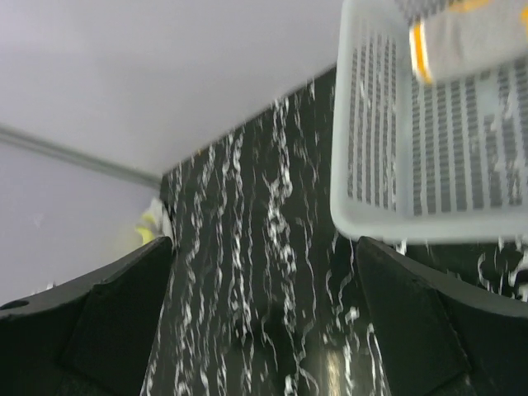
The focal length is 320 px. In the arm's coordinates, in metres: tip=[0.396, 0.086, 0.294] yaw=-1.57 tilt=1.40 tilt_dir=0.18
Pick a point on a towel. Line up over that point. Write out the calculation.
Towel: at (477, 35)
Going straight down, the gripper lands at: (468, 304)
Error right in the picture ≈ 0.094 m
Error up in the picture ≈ 0.250 m
Picture right, in the arm's axes = (cos(yaw), sin(yaw)) = (cos(-1.57), sin(-1.57)) = (0.001, -1.000)
Picture up, in the arm's axes = (-sin(yaw), cos(yaw)) = (1.000, 0.001)
Move = error right * picture right + error up * picture up = 0.094 * (0.001, -1.000) + 0.250 * (1.000, 0.001) = (0.250, -0.094) m
New position = tip + move = (0.396, 0.086) + (0.250, -0.094) = (0.646, -0.008) m
Length of the move = sqrt(0.250^2 + (-0.094)^2) = 0.267 m
Lined up before the move (within 0.02 m)? 0.267 >= 0.02, so no
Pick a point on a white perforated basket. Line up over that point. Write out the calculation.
White perforated basket: at (430, 161)
Going straight down, the gripper lands at: (468, 304)
Error right in the picture ≈ 0.003 m
Error up in the picture ≈ 0.165 m
Picture right, in the arm's axes = (cos(yaw), sin(yaw)) = (cos(-1.57), sin(-1.57)) = (0.001, -1.000)
Picture up, in the arm's axes = (-sin(yaw), cos(yaw)) = (1.000, 0.001)
Move = error right * picture right + error up * picture up = 0.003 * (0.001, -1.000) + 0.165 * (1.000, 0.001) = (0.165, -0.003) m
New position = tip + move = (0.396, 0.086) + (0.165, -0.003) = (0.561, 0.083) m
Length of the move = sqrt(0.165^2 + (-0.003)^2) = 0.165 m
Lined up before the move (within 0.02 m)? 0.165 >= 0.02, so no
